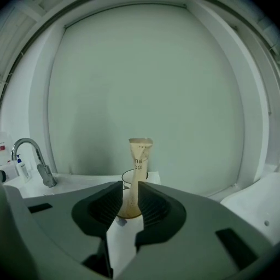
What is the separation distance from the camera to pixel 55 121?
16.07 inches

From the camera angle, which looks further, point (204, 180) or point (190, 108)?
point (204, 180)

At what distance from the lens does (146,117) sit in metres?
0.405

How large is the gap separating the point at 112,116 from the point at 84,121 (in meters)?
0.175

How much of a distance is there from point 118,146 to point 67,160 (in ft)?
1.296

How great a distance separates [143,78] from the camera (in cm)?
37.9

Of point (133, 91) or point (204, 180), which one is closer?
point (133, 91)

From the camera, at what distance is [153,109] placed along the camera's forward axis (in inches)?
15.73

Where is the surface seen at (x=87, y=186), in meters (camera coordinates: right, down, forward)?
(-0.219, 0.199, 0.284)

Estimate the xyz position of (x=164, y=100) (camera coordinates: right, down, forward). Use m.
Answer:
(0.126, -0.200, 0.393)

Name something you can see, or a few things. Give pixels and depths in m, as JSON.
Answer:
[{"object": "wrapped toothbrush", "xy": [138, 162], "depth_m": 0.155}]

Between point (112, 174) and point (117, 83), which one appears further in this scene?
point (112, 174)

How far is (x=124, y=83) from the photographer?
38.3cm

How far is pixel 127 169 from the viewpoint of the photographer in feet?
1.433

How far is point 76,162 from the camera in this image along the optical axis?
43.8cm

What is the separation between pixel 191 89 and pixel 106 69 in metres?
0.493

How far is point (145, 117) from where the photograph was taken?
1.327ft

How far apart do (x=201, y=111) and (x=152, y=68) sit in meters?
0.357
